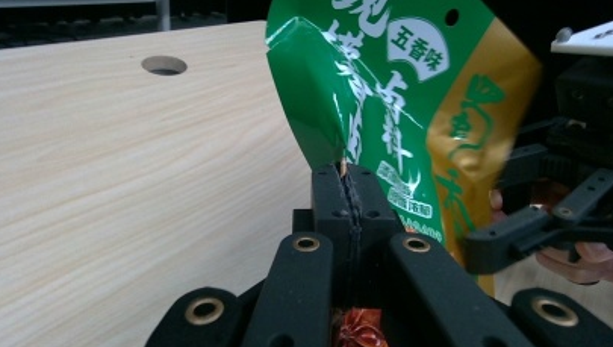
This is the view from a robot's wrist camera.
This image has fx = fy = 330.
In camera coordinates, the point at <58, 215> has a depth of 219 millimeters.
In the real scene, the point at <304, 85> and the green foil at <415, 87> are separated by 66 millimeters, point to point.
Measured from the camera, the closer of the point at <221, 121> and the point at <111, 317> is the point at <111, 317>.
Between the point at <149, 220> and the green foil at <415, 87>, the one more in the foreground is the green foil at <415, 87>.
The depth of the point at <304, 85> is 128 millimeters.
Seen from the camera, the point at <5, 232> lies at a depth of 203 millimeters.
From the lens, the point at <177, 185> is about 260 millimeters away.
